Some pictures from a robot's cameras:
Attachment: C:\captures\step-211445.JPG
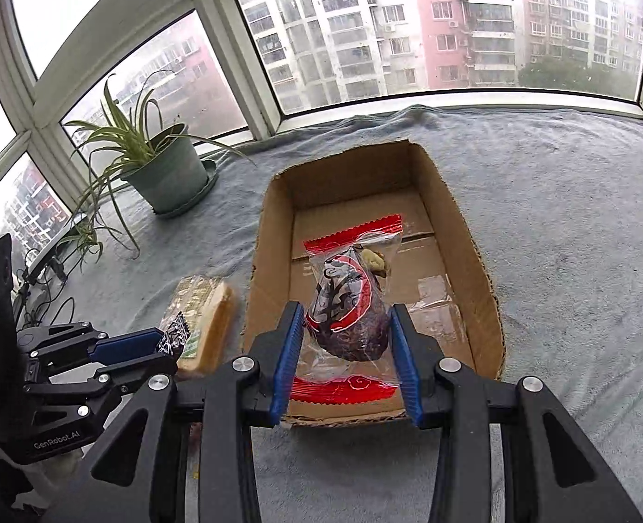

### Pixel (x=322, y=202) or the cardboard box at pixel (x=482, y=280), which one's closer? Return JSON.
{"value": "cardboard box at pixel (x=482, y=280)"}

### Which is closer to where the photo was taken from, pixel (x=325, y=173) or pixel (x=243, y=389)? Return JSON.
{"value": "pixel (x=243, y=389)"}

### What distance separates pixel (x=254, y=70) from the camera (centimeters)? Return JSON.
{"value_cm": 41}

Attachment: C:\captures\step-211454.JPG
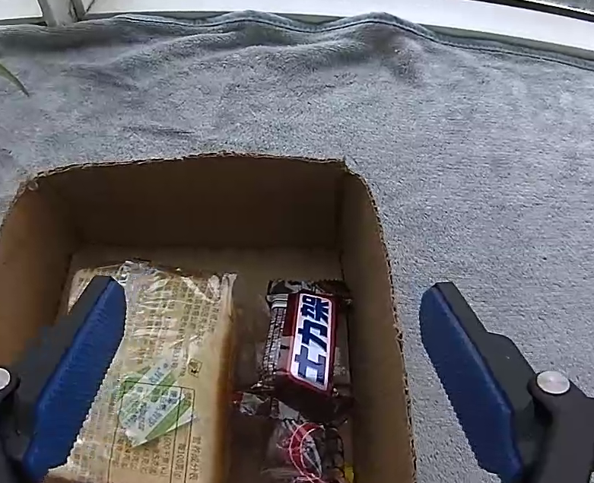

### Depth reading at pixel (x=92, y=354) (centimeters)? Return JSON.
{"value_cm": 9}

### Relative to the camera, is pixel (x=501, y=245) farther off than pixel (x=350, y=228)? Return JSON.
{"value": true}

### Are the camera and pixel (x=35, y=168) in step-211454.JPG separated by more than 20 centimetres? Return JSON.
{"value": true}

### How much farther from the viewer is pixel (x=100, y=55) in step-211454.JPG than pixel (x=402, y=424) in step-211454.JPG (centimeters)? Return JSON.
{"value_cm": 19}

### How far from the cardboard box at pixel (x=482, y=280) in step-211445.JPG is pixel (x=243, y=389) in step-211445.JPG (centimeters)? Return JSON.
{"value_cm": 17}

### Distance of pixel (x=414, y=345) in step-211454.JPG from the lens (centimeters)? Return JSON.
{"value_cm": 23}

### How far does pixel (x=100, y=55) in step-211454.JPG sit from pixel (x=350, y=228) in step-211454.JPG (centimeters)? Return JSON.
{"value_cm": 27}

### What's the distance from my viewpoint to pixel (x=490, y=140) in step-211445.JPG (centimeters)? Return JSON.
{"value_cm": 33}

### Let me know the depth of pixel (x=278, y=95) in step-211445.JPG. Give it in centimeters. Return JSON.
{"value_cm": 47}

